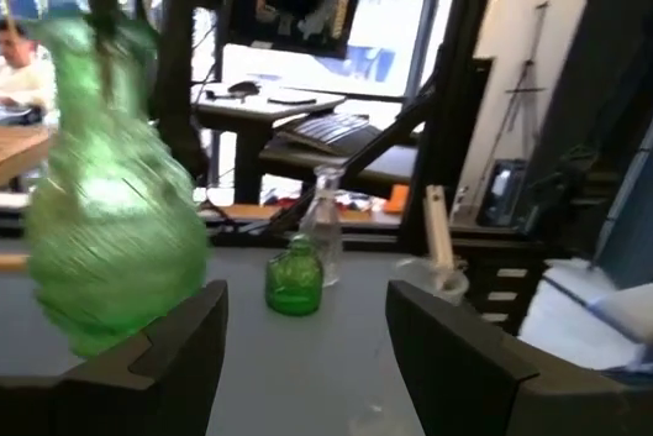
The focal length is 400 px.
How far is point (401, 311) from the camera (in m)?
0.096
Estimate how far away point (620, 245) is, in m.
2.497
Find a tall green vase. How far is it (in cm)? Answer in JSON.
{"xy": [115, 227], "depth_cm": 15.0}
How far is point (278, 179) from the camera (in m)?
0.949
